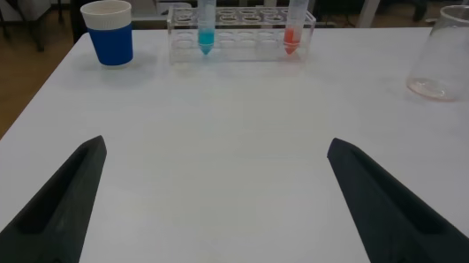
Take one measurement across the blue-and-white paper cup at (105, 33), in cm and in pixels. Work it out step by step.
Real span ≈ 6.3 cm
Edge pixels: (89, 34), (131, 32)
Span in pixels = √((131 - 89)² + (34 - 32)²) = 42 px
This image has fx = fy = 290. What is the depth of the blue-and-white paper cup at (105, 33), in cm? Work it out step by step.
Distance from the camera = focal length × real span / span in pixels = 290 × 6.3 / 42 = 43.5 cm
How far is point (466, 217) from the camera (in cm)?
26.5
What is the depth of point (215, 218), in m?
0.27
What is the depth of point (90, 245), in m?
0.25
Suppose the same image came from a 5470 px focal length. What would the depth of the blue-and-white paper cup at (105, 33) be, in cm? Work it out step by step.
Distance from the camera = focal length × real span / span in pixels = 5470 × 6.3 / 42 = 820.5 cm
